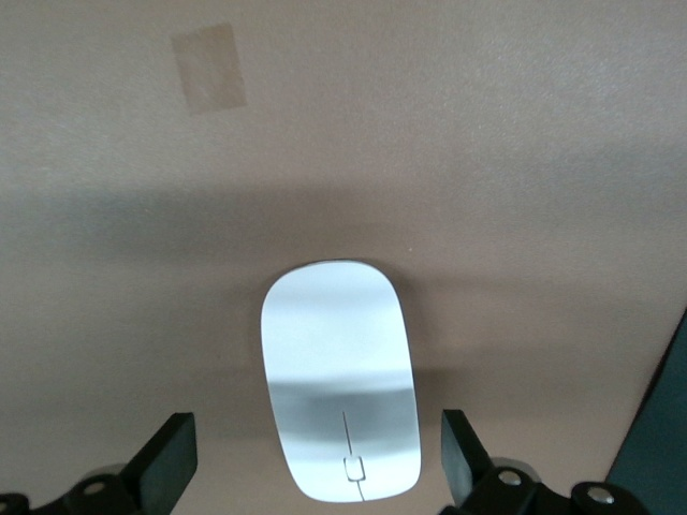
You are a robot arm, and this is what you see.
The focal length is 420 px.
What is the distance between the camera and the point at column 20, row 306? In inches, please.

The depth of the point at column 20, row 306 is 7.1 in.

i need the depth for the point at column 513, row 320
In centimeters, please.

The distance between the lens and the point at column 513, row 320 is 17.8 cm.

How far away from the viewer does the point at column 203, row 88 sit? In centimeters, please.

The distance from the camera to the point at column 203, row 88 is 15.9 cm.

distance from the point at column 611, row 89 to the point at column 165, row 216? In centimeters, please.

The actual distance between the point at column 611, row 89 and the point at column 165, row 216 is close to 18.1 cm.

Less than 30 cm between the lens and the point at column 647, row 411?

yes

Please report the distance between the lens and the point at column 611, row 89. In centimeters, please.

From the lens, the point at column 611, row 89 is about 15.6 cm away.

